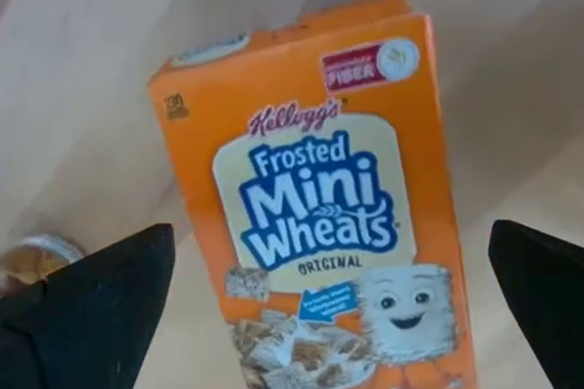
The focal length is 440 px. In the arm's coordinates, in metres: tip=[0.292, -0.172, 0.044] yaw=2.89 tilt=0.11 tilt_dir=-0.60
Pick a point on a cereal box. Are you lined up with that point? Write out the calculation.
Cereal box: pixel (325, 201)
Going straight down, the gripper lands at: (344, 226)
Offset right in the image ~ -0.005 m
Offset up in the image ~ 0.007 m
Image right, in the arm's axes = (cos(yaw), sin(yaw)) = (cos(2.89), sin(2.89)) = (-0.969, 0.249)
Image up, in the arm's axes = (-sin(yaw), cos(yaw)) = (-0.249, -0.969)
Move = offset right * image right + offset up * image up = -0.005 * (-0.969, 0.249) + 0.007 * (-0.249, -0.969) = (0.003, -0.008) m
New position = tip + move = (0.292, -0.172) + (0.003, -0.008) = (0.295, -0.180) m
Length of the move = sqrt(0.003**2 + (-0.008)**2) = 0.009 m
Lined up (within 0.02 m)? 0.009 < 0.02, so yes
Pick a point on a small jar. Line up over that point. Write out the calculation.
Small jar: pixel (4, 273)
Going straight down, the gripper lands at: (344, 226)
Offset right in the image ~ -0.124 m
Offset up in the image ~ -0.036 m
Image right, in the arm's axes = (cos(yaw), sin(yaw)) = (cos(2.89), sin(2.89)) = (-0.969, 0.249)
Image up, in the arm's axes = (-sin(yaw), cos(yaw)) = (-0.249, -0.969)
Move = offset right * image right + offset up * image up = -0.124 * (-0.969, 0.249) + (-0.036) * (-0.249, -0.969) = (0.129, 0.004) m
New position = tip + move = (0.292, -0.172) + (0.129, 0.004) = (0.421, -0.168) m
Length of the move = sqrt(0.129**2 + 0.004**2) = 0.129 m
Lined up already (within 0.02 m)? 0.129 >= 0.02, so no
